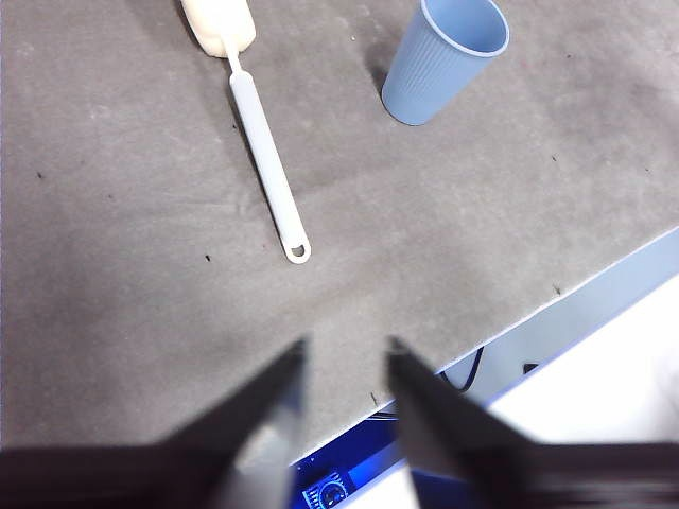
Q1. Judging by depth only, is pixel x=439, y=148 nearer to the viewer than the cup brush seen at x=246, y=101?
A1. No.

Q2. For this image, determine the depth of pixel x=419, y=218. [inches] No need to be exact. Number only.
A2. 17

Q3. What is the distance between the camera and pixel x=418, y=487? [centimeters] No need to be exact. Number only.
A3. 10

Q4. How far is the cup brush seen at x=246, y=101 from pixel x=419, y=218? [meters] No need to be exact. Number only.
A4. 0.18

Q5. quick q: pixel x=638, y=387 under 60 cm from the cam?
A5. Yes.

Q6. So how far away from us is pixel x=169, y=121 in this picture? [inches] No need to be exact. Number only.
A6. 15

